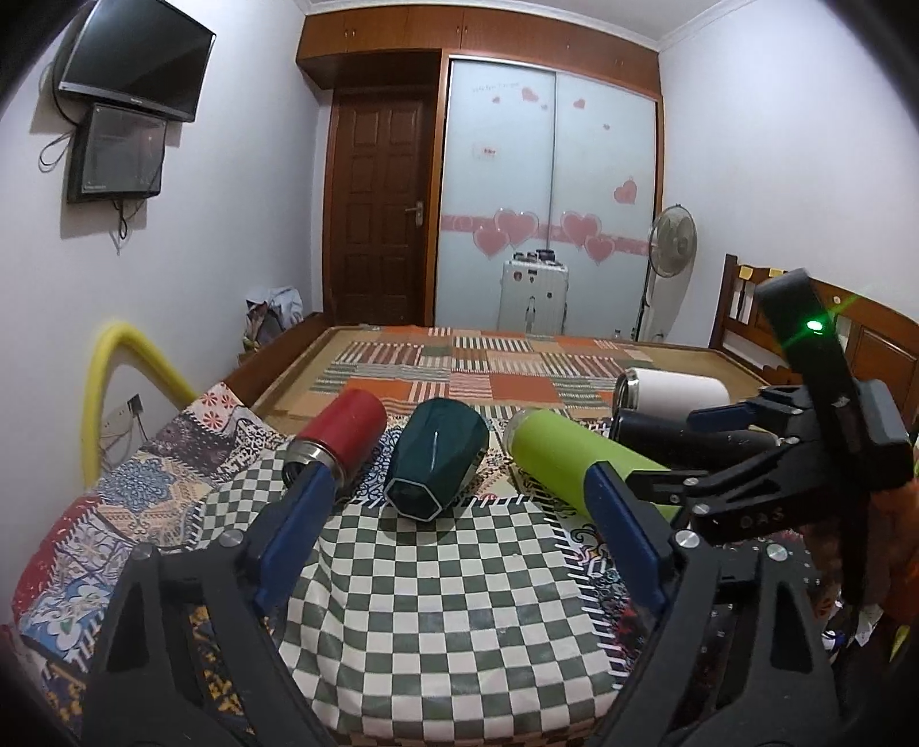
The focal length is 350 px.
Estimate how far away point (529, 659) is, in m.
0.143
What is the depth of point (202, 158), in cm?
101.6
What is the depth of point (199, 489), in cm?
33.8
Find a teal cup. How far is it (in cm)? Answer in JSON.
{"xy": [436, 459], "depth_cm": 24.3}
